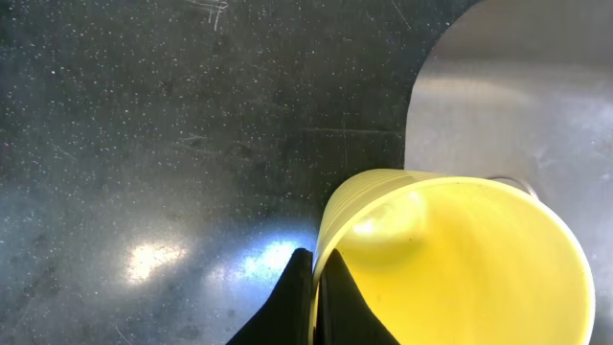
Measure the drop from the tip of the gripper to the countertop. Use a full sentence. To bring its tips level with the countertop, the hand must descend 6.7 centimetres.
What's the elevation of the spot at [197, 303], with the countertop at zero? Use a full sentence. The spot at [197, 303] is 0.0 centimetres above the countertop.
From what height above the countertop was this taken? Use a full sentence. The lens's height over the countertop is 15.8 centimetres.
